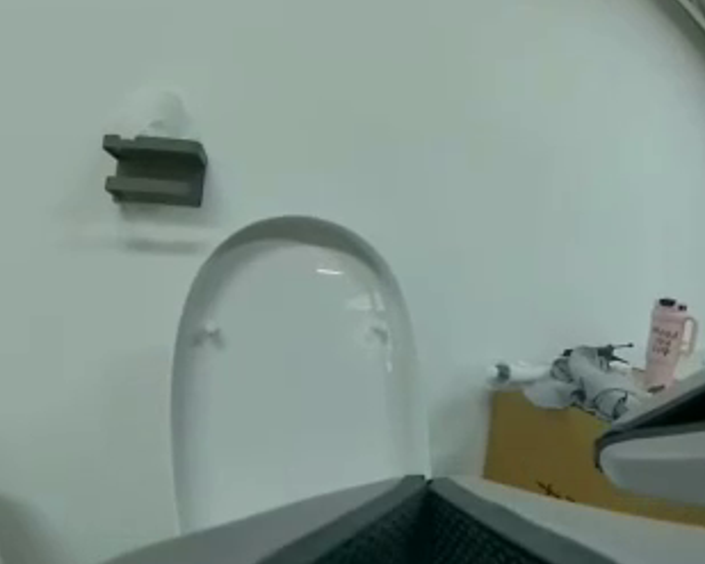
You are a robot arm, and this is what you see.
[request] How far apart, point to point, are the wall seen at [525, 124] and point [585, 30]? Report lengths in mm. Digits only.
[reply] 596
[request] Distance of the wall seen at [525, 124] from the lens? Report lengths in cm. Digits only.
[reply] 84
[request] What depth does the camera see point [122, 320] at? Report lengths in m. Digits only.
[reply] 0.61
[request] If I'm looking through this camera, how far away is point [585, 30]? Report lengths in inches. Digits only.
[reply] 37
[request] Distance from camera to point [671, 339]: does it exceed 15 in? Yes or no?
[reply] Yes.
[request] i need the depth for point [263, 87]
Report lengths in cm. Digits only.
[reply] 67
